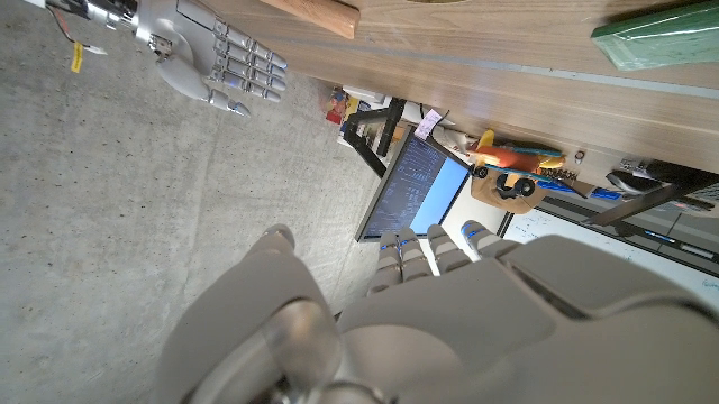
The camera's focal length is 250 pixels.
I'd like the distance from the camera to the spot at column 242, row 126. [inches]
38.7 inches

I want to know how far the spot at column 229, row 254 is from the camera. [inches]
45.6 inches

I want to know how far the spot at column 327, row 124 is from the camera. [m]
1.309 meters

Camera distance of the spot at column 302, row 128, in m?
1.205 meters

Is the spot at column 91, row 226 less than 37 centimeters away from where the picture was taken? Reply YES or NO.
NO

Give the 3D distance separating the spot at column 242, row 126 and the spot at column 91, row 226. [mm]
544 millimeters

